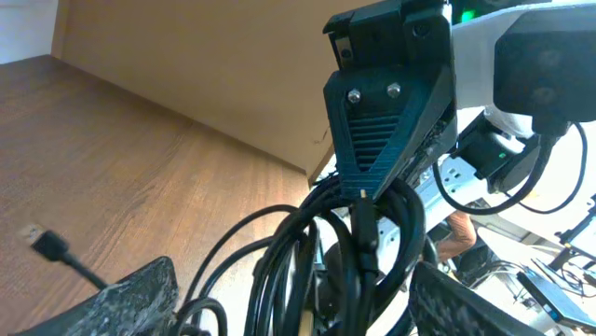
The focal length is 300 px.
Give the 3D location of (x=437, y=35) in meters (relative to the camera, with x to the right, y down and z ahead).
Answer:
(0.067, -0.064, 0.145)

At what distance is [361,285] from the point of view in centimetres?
11.7

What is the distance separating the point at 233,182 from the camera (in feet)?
2.468

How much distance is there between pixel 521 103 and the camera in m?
0.151

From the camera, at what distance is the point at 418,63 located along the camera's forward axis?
156 mm

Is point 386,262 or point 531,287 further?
point 531,287

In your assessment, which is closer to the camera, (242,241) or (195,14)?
(242,241)

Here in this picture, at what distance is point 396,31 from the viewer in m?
0.154

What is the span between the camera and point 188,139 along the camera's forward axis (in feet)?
2.665

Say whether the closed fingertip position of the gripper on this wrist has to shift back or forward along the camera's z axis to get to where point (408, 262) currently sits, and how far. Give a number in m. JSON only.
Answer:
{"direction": "forward", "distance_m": 0.017}

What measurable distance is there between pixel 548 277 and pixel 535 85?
1.601m

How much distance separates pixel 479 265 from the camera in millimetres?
2496

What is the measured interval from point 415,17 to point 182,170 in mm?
637

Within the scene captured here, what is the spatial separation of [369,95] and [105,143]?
0.650 meters

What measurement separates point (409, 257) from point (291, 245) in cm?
5.5

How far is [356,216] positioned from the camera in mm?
127

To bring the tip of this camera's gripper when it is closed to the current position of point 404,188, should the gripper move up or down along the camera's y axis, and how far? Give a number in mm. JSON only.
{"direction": "up", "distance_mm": 25}

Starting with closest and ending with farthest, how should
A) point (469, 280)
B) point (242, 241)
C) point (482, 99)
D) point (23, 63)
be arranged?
point (482, 99)
point (242, 241)
point (23, 63)
point (469, 280)

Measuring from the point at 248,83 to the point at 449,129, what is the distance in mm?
801

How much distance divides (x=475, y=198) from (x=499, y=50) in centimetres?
35.4

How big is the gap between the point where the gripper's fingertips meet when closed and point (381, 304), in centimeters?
4.1

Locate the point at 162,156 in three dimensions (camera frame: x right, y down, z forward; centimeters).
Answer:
(-31.4, -2.8, 69.6)

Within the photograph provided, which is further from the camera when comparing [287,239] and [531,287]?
[531,287]

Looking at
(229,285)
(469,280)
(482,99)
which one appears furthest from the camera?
(469,280)

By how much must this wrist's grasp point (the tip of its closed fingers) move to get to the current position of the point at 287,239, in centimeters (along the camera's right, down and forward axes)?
(-0.4, 0.0, 4.8)

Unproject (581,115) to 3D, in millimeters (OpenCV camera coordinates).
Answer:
(131, -25, 138)

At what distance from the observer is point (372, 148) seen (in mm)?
146
